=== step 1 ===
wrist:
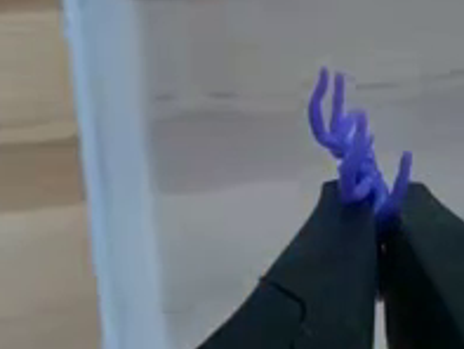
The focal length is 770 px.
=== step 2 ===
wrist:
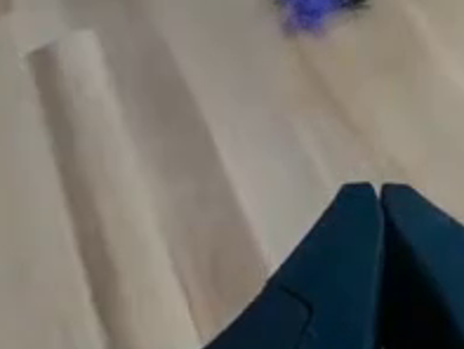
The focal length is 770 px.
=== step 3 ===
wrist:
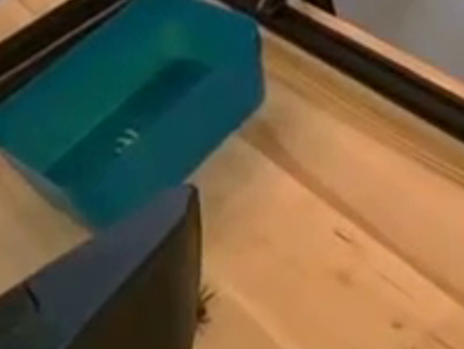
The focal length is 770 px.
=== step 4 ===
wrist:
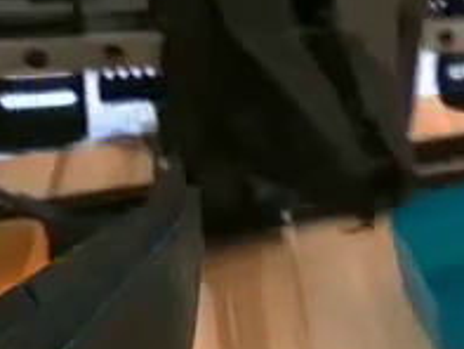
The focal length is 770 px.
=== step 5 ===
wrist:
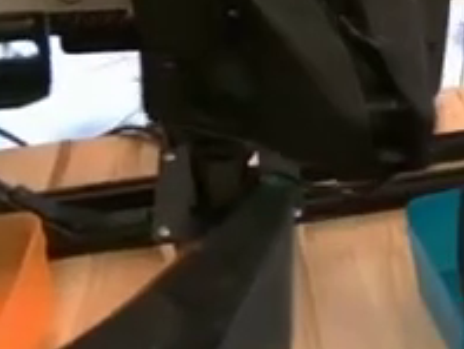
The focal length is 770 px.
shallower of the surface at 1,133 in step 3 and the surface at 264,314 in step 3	the surface at 264,314 in step 3
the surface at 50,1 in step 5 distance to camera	17.6 cm
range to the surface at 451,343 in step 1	7.0 cm
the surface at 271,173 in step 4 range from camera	19.5 cm
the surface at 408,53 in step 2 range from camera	42.7 cm
